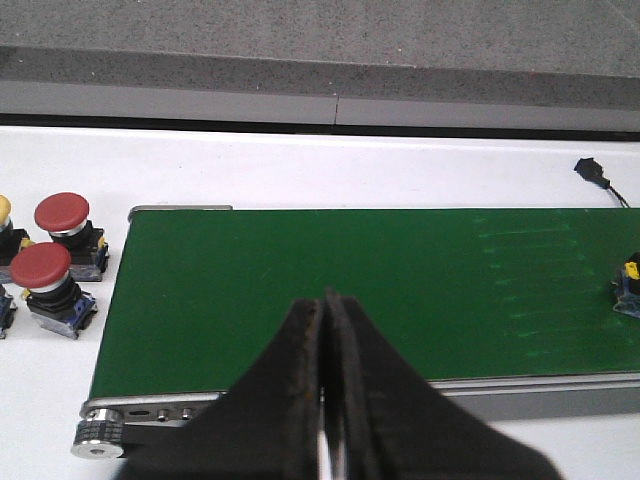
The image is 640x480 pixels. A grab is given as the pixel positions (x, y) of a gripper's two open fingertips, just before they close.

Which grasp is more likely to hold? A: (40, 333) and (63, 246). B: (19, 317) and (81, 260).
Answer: B

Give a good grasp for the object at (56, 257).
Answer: [[9, 309], [94, 269]]

